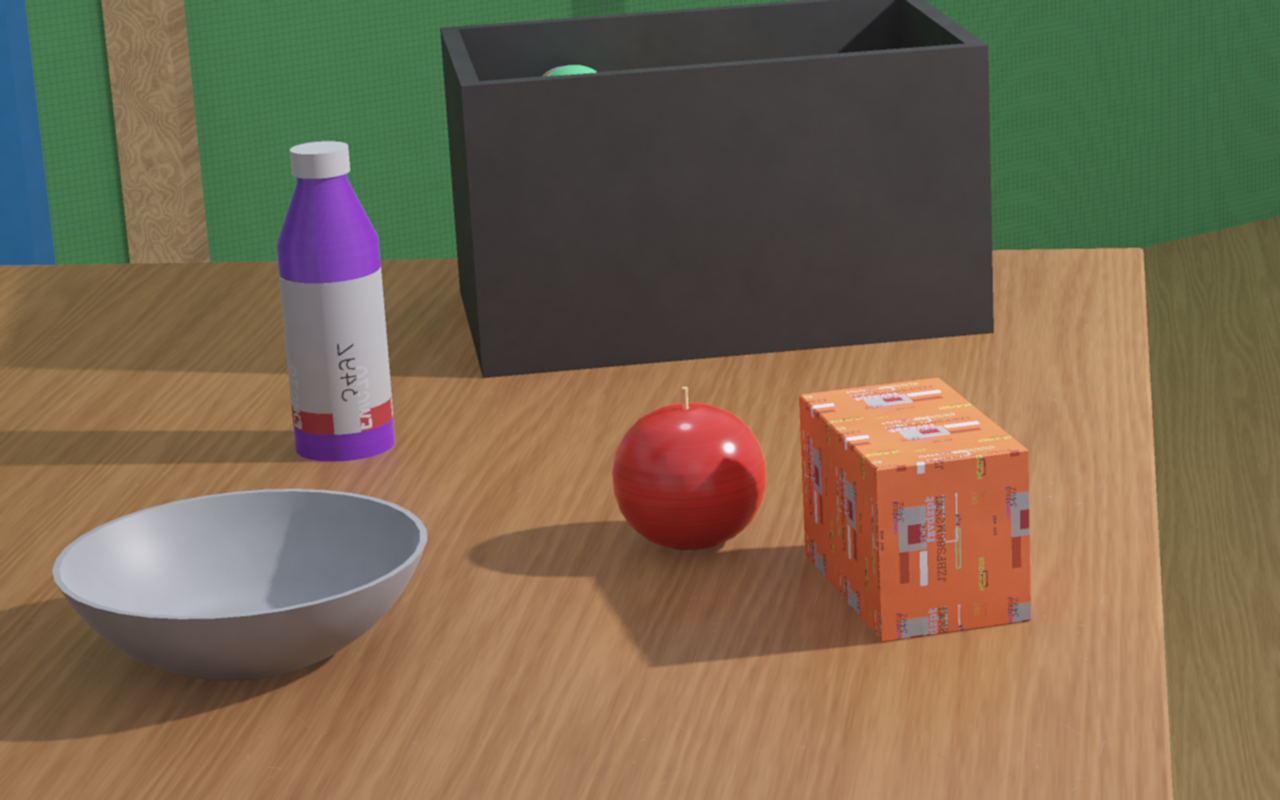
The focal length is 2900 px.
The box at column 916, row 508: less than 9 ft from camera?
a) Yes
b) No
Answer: a)
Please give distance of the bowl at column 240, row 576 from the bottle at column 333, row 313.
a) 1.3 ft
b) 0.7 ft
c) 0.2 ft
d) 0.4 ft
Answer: b)
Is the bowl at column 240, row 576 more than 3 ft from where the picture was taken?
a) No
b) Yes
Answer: b)
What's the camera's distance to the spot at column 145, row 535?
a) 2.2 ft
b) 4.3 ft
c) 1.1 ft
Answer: b)
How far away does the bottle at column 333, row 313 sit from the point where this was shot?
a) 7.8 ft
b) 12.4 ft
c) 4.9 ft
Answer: c)
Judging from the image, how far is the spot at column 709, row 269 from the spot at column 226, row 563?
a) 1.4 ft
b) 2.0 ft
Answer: a)
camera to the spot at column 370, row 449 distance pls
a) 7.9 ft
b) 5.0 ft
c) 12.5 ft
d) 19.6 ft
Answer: b)
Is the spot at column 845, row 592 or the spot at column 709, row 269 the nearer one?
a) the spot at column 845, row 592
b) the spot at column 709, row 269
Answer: a)
